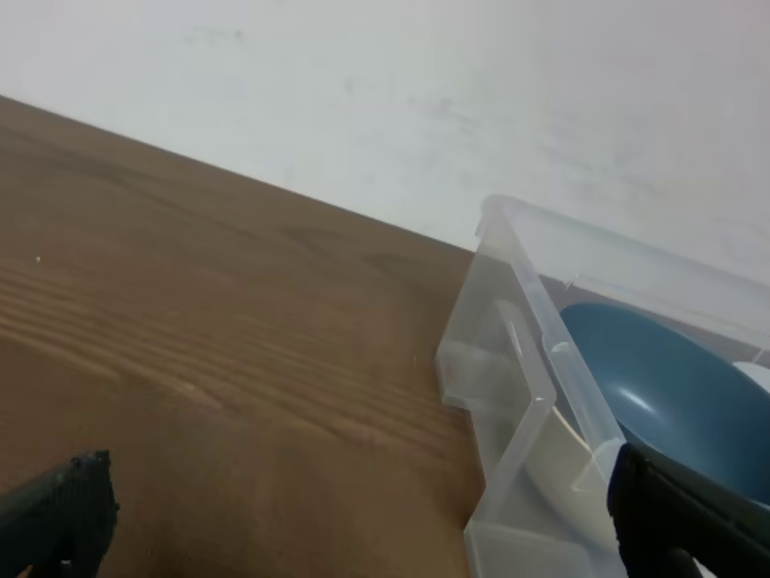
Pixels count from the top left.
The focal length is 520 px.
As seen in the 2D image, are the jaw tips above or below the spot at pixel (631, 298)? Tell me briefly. The jaw tips appear below the spot at pixel (631, 298) in the 2D image.
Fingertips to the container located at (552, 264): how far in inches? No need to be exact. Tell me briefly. My estimate: 14 inches.
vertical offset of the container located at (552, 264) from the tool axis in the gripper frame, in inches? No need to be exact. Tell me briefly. It's 3 inches down in the gripper's frame.
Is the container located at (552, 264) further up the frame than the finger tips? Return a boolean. True.
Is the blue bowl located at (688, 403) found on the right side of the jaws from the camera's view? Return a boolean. True
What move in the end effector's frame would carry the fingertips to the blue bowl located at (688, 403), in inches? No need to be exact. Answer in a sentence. It's 9 inches right, 6 inches down and 9 inches forward in the gripper's frame.
